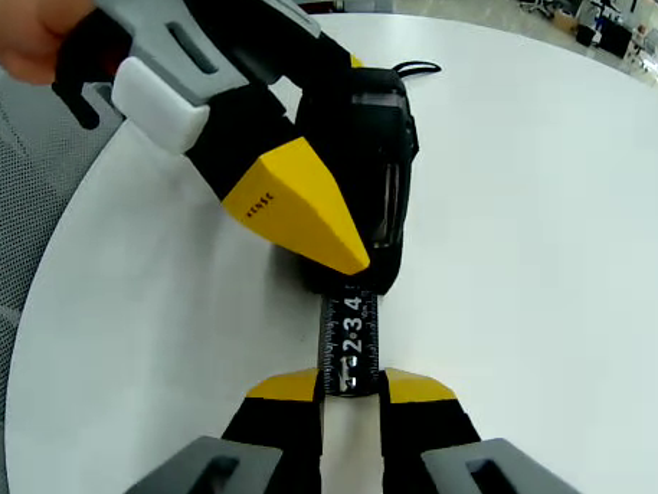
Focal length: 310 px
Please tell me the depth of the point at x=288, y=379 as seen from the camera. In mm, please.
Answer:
96mm
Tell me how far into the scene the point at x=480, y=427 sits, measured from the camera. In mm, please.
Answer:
111mm
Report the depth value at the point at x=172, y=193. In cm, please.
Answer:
19.7cm
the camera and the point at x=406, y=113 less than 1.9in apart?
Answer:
no
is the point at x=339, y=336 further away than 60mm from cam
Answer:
yes
